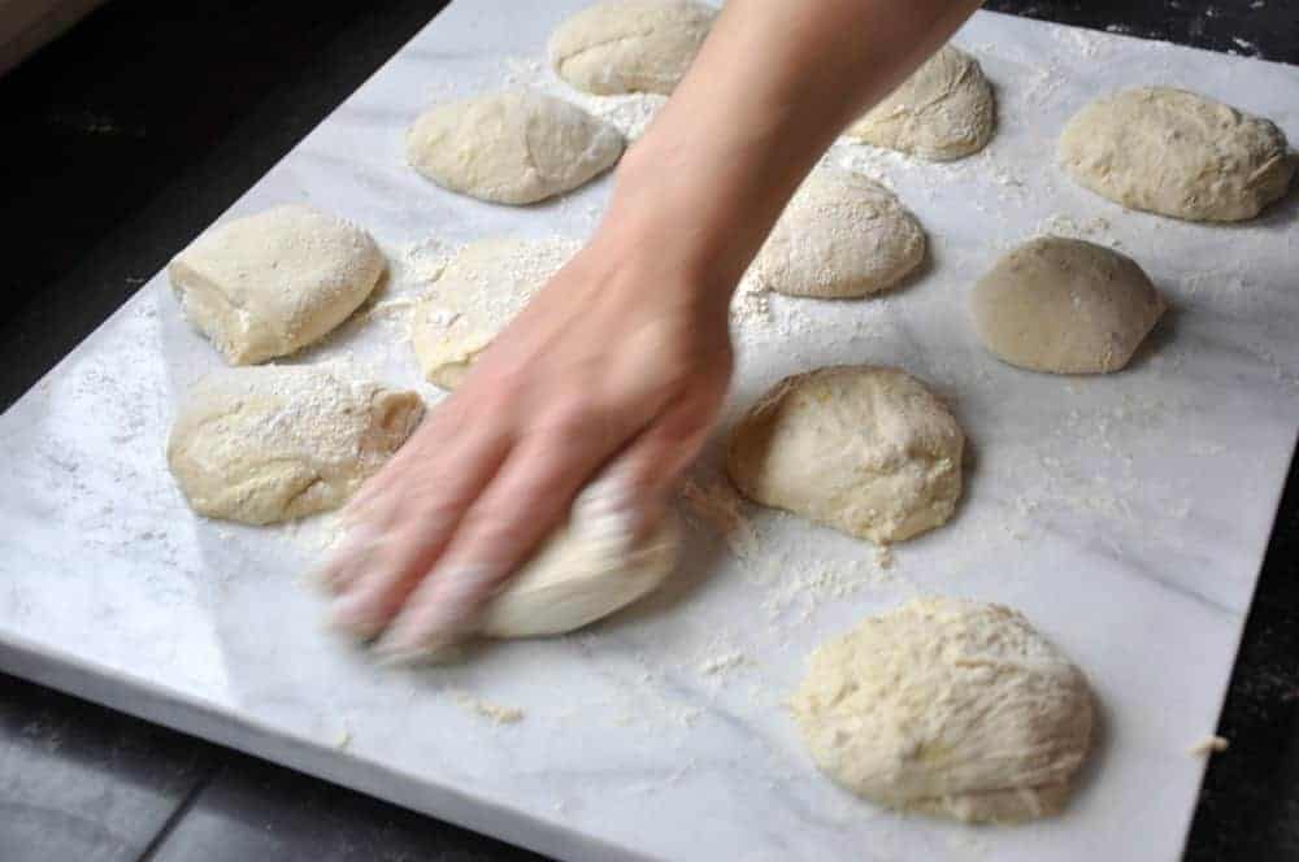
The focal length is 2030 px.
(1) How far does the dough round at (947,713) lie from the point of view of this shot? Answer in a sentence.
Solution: The dough round at (947,713) lies at roughly 68.6 centimeters from the camera.
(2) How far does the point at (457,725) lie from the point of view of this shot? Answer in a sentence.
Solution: The point at (457,725) lies at roughly 71.1 centimeters from the camera.
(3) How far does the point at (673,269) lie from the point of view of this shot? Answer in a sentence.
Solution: The point at (673,269) lies at roughly 72.0 centimeters from the camera.
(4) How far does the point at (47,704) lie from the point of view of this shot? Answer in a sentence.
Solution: The point at (47,704) lies at roughly 75.1 centimeters from the camera.
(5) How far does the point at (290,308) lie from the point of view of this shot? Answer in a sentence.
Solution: The point at (290,308) lies at roughly 84.1 centimeters from the camera.
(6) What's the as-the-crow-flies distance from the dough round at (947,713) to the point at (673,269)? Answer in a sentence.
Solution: From the dough round at (947,713) to the point at (673,269) it is 18.2 centimeters.
